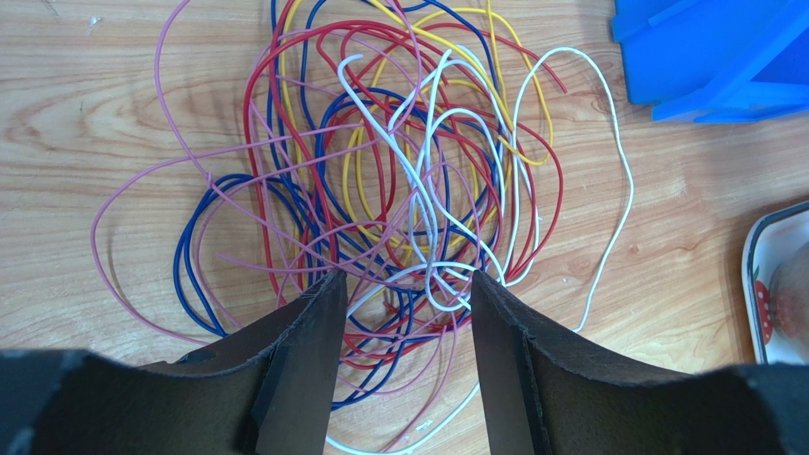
As the frame is displayed, does the blue plastic bin @ x=715, y=51 sit down or up from the white strawberry tray @ x=779, y=232?

Up.

To back off from the blue plastic bin @ x=715, y=51, should the gripper slide right or left?

Left.

Horizontally speaking, would a leftward step take the gripper away from the white strawberry tray @ x=779, y=232? Yes or no?

Yes.

